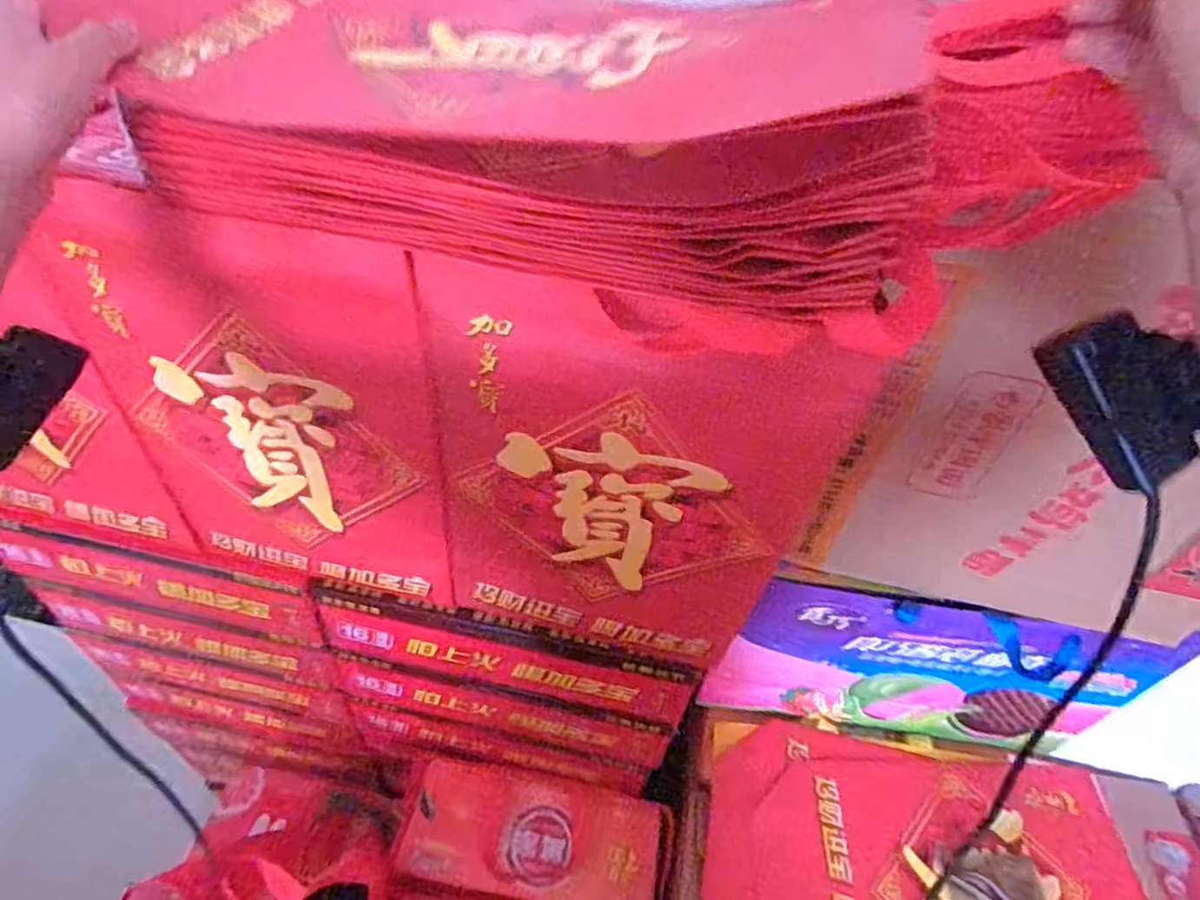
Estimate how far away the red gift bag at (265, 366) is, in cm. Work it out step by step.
Edges: (62, 180), (448, 602)
True size ≈ 45.7 cm
Apparent size = √((448 - 62)² + (602 - 180)²) = 572 px
Focal length ≈ 650 px
Distance = focal length × true size / apparent size = 650 × 45.7 / 572 = 51.9 cm
